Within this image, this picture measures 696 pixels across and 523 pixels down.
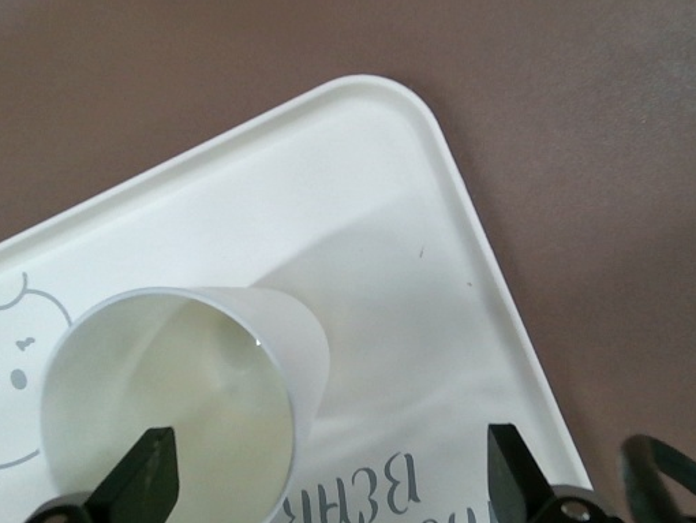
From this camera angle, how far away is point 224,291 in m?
0.199

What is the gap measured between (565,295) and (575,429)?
0.175 ft

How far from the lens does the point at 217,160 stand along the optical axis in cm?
22.3

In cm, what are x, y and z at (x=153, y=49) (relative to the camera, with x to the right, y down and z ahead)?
(-8.5, -9.3, 23.0)

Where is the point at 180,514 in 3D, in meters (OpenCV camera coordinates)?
(-0.050, 0.076, 0.163)

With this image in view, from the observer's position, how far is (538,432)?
0.681 ft

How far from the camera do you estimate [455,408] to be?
8.41 inches

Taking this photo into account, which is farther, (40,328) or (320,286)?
(40,328)

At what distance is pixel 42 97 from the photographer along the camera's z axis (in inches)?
9.49

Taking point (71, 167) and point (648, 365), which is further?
point (71, 167)

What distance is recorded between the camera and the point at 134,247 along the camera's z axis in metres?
0.234

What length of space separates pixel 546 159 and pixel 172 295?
14.9 centimetres

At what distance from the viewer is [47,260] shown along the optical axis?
243 mm

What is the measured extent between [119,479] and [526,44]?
19.8 centimetres

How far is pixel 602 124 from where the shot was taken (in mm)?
198

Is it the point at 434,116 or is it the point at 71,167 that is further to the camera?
the point at 71,167

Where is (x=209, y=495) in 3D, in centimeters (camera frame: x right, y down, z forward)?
(-4.4, 7.5, 17.3)

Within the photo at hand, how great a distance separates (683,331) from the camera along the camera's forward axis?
0.198 m

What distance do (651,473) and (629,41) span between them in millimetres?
161

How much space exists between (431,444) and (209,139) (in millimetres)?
158

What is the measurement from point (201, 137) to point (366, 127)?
0.073m
